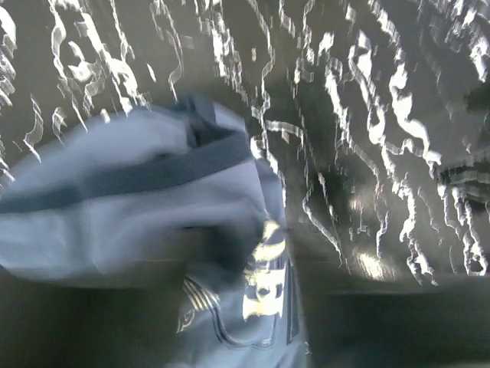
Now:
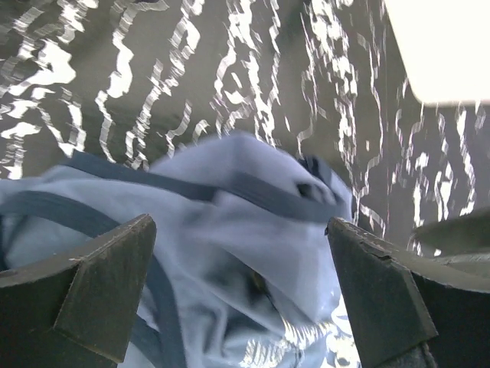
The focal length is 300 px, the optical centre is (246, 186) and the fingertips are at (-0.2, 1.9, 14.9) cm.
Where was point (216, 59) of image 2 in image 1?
[44, 33]
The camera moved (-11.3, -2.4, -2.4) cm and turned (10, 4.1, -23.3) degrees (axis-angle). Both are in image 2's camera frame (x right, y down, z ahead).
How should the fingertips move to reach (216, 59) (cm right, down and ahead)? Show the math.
In image 1: (44, 33)
Lens distortion: small
With the camera's turn undone = (44, 33) rotated by (-10, -4.1, 23.3) degrees = (97, 22)
Shift in x = 97 - 216 = -119 px
Pixels from centre = 97 - 246 = -149 px
Depth = (focal length · move right - pixels from centre · move ahead) / shift = (300 · (-11.3) - (-149) · (-2.4)) / (-119) = (-3390 - 357.6) / (-119) = -3747.6 / (-119) = 31.5 cm
Right of the camera ≈ -3.2 cm
Down from the camera ≈ -13.5 cm
From the fingertips = (right, down, depth) - fingertips = (-3.2, -13.5, 31.5) - (-0.2, 1.9, 14.9) = (-3.0, -15.4, 16.6) cm
Between the fingers? no
